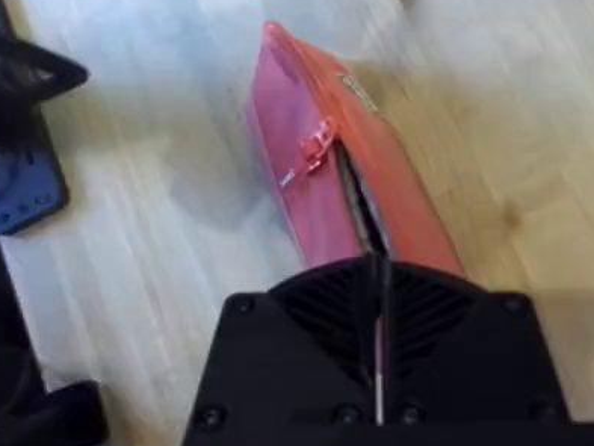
Between pixel (531, 200) and pixel (18, 8), how much farther out is the latter in cm? Tell me briefly. Roughly 14.1cm.
Checking: how far is pixel (3, 405) from my camera right now in cm? Tell me briefly. Somewhere near 42.9cm.
distance camera pixel (150, 380)
Answer in cm. Tell me briefly. Estimated at 41.9cm.
Report the depth value at pixel (76, 353). Answer in cm. Tell me briefly. Looks like 44.1cm.
Estimate the camera's range to pixel (446, 127). Answer in cm. Tell me briefly. Pixel (446, 127) sits about 36.1cm away.
quick q: pixel (118, 250) under 100cm from the cam? Yes
